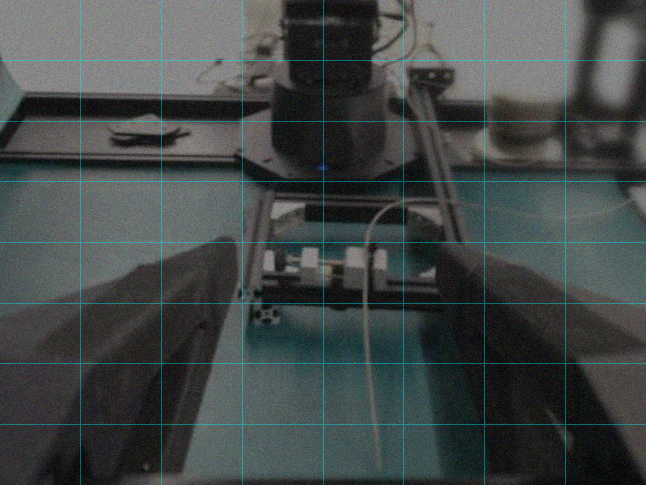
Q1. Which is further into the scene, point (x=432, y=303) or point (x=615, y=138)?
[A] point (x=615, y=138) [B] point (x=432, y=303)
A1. [A] point (x=615, y=138)

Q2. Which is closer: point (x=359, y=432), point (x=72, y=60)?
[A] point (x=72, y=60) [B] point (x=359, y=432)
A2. [B] point (x=359, y=432)

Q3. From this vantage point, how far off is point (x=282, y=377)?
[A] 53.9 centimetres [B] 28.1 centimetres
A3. [A] 53.9 centimetres

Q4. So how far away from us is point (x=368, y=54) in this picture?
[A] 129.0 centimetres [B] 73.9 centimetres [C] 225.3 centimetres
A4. [B] 73.9 centimetres

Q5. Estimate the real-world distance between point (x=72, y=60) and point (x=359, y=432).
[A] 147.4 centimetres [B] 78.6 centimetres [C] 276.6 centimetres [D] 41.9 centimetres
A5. [B] 78.6 centimetres

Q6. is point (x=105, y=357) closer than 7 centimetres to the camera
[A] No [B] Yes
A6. [A] No

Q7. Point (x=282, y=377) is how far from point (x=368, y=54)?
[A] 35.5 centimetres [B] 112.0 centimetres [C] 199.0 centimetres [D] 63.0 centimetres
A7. [A] 35.5 centimetres

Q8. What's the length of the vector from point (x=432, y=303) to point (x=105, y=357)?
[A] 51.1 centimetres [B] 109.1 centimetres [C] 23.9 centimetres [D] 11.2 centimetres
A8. [A] 51.1 centimetres

